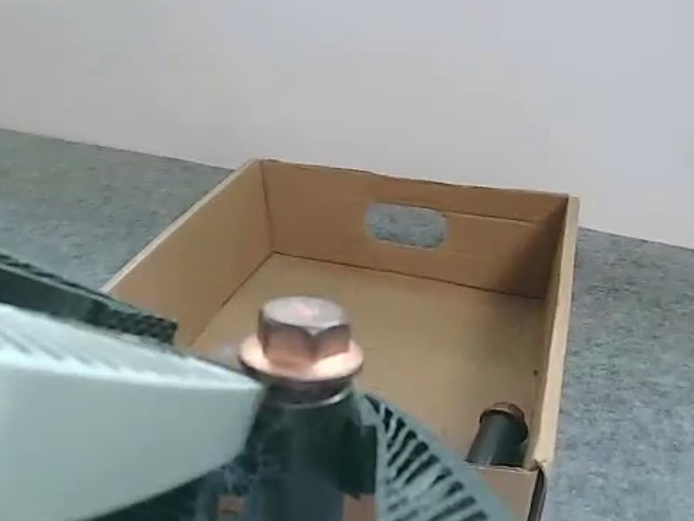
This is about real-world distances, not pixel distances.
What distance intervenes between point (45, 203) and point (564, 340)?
1.434ft

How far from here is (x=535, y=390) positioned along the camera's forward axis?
1.015 ft

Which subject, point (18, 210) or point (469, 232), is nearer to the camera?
point (469, 232)

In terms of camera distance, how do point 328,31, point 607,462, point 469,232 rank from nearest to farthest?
point 607,462
point 469,232
point 328,31

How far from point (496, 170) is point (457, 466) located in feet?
1.192

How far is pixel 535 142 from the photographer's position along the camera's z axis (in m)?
0.419

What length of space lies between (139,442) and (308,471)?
4.6cm

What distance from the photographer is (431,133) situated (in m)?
0.447

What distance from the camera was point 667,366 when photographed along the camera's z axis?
0.324m

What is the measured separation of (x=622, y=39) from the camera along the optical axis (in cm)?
36.9

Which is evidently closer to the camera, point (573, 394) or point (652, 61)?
point (573, 394)

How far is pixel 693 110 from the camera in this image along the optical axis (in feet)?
1.219

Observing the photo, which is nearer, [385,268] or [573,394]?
[573,394]

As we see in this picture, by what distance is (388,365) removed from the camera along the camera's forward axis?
1.084ft

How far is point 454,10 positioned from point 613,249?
183 millimetres

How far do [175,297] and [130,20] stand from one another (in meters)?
0.283

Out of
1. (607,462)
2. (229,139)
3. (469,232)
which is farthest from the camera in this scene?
(229,139)

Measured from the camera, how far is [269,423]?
0.106 m

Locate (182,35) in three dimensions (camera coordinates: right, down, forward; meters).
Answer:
(-0.120, -0.165, 0.494)

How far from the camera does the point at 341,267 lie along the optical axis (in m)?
0.406

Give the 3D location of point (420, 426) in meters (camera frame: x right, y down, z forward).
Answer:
(0.012, 0.028, 0.108)

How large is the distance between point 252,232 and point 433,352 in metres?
0.129

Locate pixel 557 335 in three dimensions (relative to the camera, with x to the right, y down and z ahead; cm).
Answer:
(8.2, 2.9, 25.0)
